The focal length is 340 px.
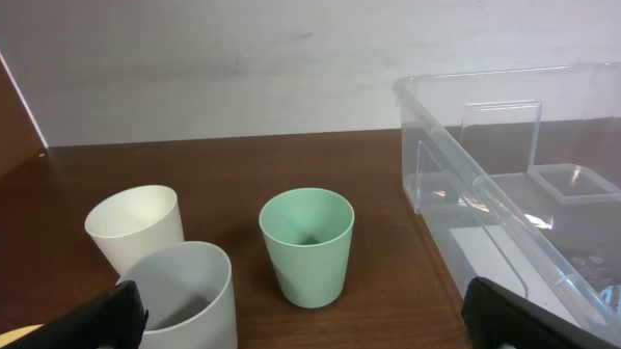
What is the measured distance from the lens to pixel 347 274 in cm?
32.5

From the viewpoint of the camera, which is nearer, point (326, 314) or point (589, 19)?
point (326, 314)

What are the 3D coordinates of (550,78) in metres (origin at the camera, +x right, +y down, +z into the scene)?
(0.285, -0.114, 0.400)

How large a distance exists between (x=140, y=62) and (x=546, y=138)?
62.8 centimetres

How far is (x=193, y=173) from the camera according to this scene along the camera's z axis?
524 mm

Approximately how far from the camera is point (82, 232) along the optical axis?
0.410 meters

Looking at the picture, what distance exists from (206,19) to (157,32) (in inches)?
3.40

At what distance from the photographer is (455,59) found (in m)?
0.560

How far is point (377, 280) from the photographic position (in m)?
0.316

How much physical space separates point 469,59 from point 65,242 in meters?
0.640

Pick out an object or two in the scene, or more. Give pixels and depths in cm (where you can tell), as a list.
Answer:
- grey cup (182, 301): 26.7 cm
- cream cup (135, 224)
- green cup (306, 245)

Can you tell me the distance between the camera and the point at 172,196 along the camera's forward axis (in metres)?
0.315

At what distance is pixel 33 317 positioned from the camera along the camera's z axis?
30.1 cm

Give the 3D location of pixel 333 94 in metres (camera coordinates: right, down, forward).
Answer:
(0.041, -0.141, 0.593)

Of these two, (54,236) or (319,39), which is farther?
(319,39)

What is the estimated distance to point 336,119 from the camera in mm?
617

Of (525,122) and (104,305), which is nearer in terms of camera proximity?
(104,305)

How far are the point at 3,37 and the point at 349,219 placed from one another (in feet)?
2.199
